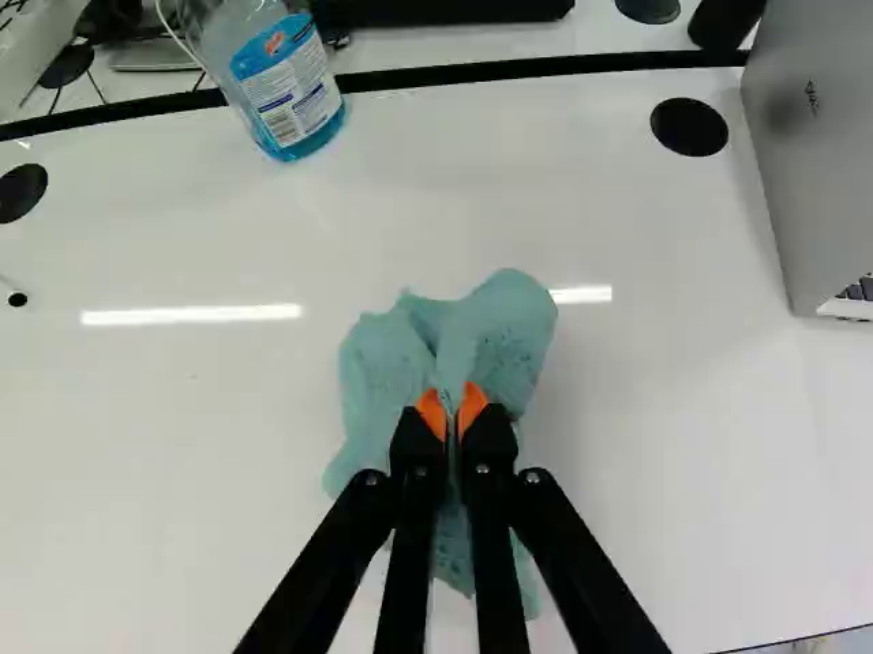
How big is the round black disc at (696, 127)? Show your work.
Actual size ~ 9.1 cm
Opposite edges: (651, 127), (727, 127)
Size in the image = 727 - 651 = 76 px
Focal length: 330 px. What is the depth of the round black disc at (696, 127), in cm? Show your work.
Distance from the camera = focal length * actual size / size in the image = 330 * 9.1 / 76 = 39.5 cm
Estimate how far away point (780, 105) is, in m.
0.305
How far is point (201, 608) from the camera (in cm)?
25.8
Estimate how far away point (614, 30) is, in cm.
41.6
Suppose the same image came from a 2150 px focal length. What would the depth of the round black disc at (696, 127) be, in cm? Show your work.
Distance from the camera = focal length * actual size / size in the image = 2150 * 9.1 / 76 = 257.4 cm
